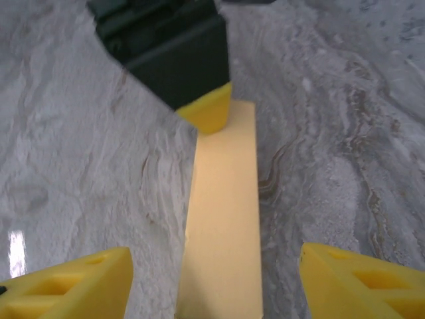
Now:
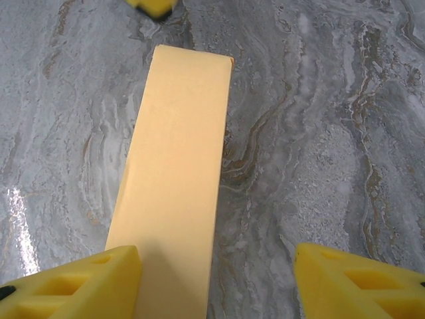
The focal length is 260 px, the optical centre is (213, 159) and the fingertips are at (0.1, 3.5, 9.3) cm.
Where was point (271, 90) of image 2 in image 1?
[286, 130]
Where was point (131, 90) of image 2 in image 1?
[178, 125]
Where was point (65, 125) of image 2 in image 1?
[127, 148]
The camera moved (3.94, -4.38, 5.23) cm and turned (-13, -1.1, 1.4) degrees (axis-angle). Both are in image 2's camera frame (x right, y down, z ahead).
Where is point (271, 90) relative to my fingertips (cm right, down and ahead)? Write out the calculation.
In image 1: (286, 130)
Lens distortion: small
Without the rotation = (286, 130) rotated by (13, 1.1, -1.4) degrees = (294, 65)
Shift in y = 65 - 90 = -25 px
Pixels from centre = 65 - 159 = -94 px
Depth = (focal length * move down - pixels from centre * move ahead) / shift = (260 * (-4.38) - (-94) * 5.23) / (-25) = (-1138.8 - (-491.62)) / (-25) = -647.18 / (-25) = 25.9 cm
Right of the camera ~ 5.9 cm
Down from the camera ~ -7.0 cm
Offset = (right, down, depth) - fingertips = (5.9, -7.0, 25.9) - (0.1, 3.5, 9.3) = (5.8, -10.5, 16.6) cm
Between the fingers? no
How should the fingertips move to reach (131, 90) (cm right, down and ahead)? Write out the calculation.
In image 1: (178, 125)
Lens distortion: small
Without the rotation = (178, 125) rotated by (13, 1.1, -1.4) degrees = (180, 63)
Shift in x = 180 - 131 = 49 px
Pixels from centre = 180 - 213 = -33 px
Depth = (focal length * move right - pixels from centre * move ahead) / shift = (260 * 3.94 - (-33) * 5.23) / 49 = (1024.4 - (-172.59)) / 49 = 1196.99 / 49 = 24.4 cm
Right of the camera = (x - centre x) * depth / focal length = (131 - 213) * 24.4 / 260 = -7.7 cm
Down from the camera = (y - centre y) * depth / focal length = (90 - 159) * 24.4 / 260 = -6.5 cm
Offset = (right, down, depth) - fingertips = (-7.7, -6.5, 24.4) - (0.1, 3.5, 9.3) = (-7.8, -10.0, 15.1) cm
Between the fingers? no
